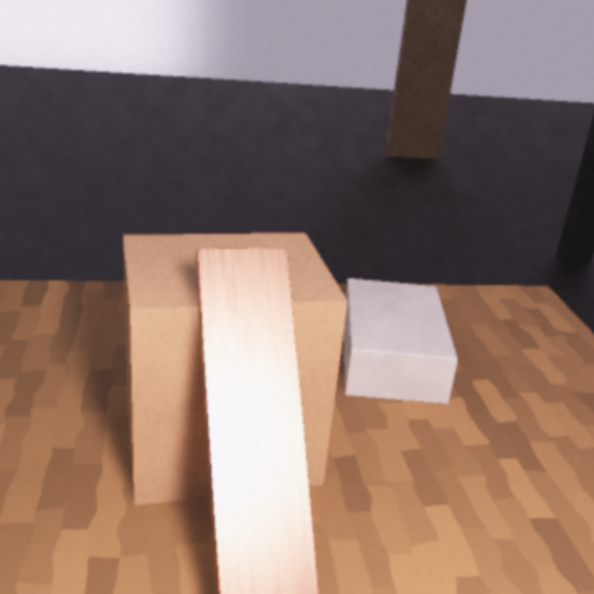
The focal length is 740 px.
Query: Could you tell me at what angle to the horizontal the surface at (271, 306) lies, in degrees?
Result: 49 degrees
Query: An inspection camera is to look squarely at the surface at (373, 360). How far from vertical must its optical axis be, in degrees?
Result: 89 degrees
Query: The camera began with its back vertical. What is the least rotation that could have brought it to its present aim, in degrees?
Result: 27 degrees
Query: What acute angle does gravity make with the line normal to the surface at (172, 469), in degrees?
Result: 90 degrees
